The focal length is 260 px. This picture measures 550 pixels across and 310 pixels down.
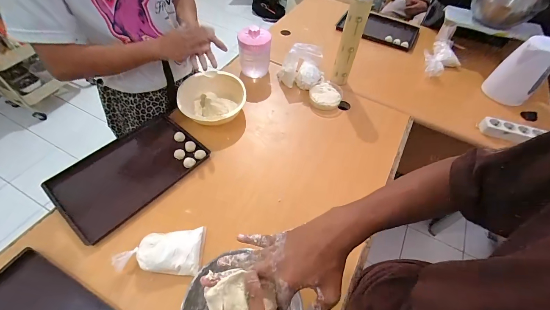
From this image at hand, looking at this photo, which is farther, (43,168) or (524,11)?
(43,168)

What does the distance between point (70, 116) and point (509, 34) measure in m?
2.54

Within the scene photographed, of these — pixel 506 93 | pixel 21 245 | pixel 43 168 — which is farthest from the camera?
pixel 43 168

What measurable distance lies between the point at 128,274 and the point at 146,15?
2.194 feet

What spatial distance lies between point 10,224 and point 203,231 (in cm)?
139.8

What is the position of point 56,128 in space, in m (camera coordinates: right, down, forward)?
(-1.534, -0.189, 1.832)

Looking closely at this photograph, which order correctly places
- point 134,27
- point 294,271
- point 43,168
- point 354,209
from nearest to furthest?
point 294,271
point 354,209
point 134,27
point 43,168

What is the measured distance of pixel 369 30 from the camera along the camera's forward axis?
4.271 ft

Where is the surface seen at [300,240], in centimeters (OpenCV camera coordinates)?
(3.3, 11.0, 33.6)

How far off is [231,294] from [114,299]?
391 millimetres

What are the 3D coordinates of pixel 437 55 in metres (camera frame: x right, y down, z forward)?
(0.699, -0.428, 1.127)

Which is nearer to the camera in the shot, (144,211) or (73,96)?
(144,211)

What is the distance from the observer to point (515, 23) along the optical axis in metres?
1.05

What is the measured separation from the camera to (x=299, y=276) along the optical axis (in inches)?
12.23

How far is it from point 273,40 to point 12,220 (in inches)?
64.15

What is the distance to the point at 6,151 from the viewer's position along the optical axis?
1.60 m

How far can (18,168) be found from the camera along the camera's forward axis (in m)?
1.54

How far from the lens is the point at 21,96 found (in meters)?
1.65

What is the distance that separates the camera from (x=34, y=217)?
1.36 meters

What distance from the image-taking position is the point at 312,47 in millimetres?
917

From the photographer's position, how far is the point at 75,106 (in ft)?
6.00

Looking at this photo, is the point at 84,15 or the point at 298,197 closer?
the point at 84,15

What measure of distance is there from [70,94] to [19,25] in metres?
1.51
